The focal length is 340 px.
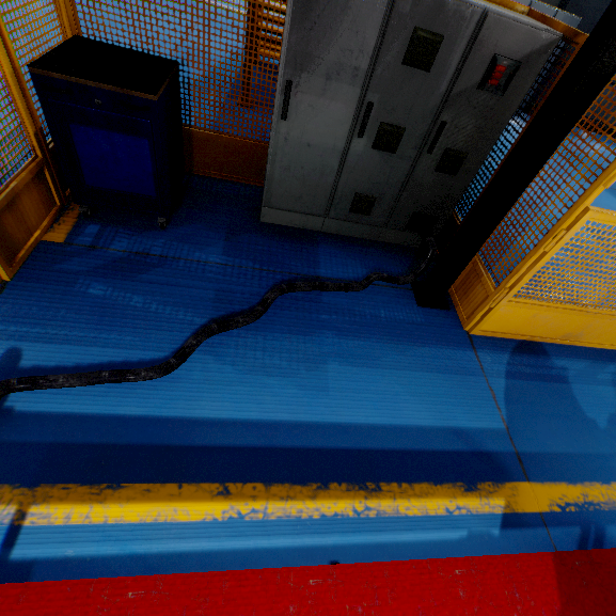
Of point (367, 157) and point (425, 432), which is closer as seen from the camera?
point (425, 432)

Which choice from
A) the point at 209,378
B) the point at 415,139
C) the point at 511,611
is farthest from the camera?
the point at 415,139

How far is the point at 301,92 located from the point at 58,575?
348 centimetres

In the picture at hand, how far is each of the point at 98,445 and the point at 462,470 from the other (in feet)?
8.06

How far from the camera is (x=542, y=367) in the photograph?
3.32 m

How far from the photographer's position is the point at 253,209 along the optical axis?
3.94 meters

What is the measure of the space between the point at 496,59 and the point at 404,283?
202 centimetres

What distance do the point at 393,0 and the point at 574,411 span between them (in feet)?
12.2

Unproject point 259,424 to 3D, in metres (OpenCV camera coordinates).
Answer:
(-0.33, 0.81, 2.39)

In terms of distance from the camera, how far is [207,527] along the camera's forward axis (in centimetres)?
196

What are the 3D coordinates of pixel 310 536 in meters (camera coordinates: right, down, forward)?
(0.02, 1.35, 2.03)

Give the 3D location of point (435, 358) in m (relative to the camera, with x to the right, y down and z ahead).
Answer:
(1.17, 0.46, 3.11)

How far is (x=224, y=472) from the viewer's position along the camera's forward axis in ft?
7.07

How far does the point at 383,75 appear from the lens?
8.98 feet

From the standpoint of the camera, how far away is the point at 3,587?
1233mm

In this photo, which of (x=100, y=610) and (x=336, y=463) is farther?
(x=336, y=463)

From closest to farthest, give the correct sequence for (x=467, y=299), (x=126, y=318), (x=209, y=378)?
(x=209, y=378)
(x=126, y=318)
(x=467, y=299)

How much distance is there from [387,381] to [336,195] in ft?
6.46

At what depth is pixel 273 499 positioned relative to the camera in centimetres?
212

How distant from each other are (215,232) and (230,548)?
8.93 feet

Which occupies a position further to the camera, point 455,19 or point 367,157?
point 367,157

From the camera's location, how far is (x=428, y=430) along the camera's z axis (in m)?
2.63

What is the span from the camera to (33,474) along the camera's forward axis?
1960 mm
